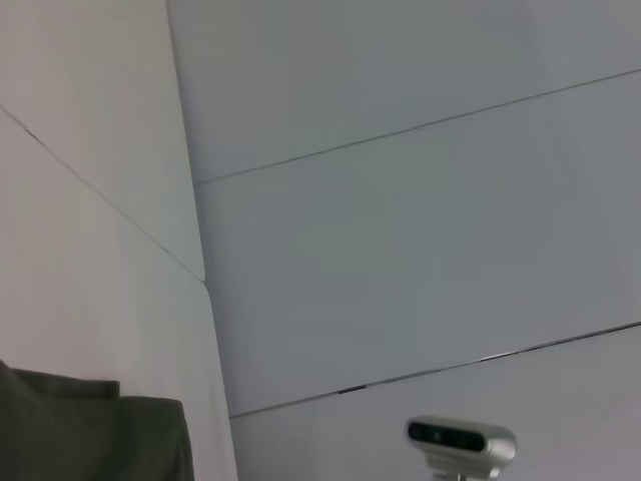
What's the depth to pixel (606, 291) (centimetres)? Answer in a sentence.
Pixel (606, 291) sits 84.0 centimetres from the camera.
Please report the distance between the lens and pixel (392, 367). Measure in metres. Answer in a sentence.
From the viewpoint of this photo, pixel (392, 367) is 0.861 metres away.
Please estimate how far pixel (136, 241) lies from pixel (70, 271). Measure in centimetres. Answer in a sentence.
In the real scene, pixel (136, 241) and pixel (70, 271) are separated by 16.9 centimetres, point to point.
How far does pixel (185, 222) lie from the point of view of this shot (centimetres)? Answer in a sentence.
The depth of pixel (185, 222) is 88.1 centimetres.
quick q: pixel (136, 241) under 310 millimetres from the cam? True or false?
false
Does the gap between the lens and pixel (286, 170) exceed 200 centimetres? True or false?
false
